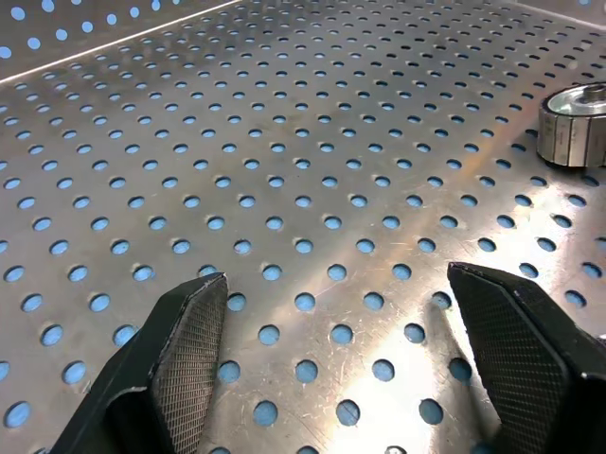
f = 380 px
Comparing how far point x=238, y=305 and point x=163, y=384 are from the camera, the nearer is point x=163, y=384.
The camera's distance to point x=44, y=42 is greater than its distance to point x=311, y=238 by 3.1 inches.
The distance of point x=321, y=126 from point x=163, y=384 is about 5.7 inches.
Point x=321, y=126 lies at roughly 7.2 inches from the camera.
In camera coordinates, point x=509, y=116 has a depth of 7.4 inches.
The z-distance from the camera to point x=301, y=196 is 6.0 inches.
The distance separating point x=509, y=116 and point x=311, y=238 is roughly 5.1 inches.
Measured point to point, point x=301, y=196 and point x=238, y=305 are 2.1 inches apart.
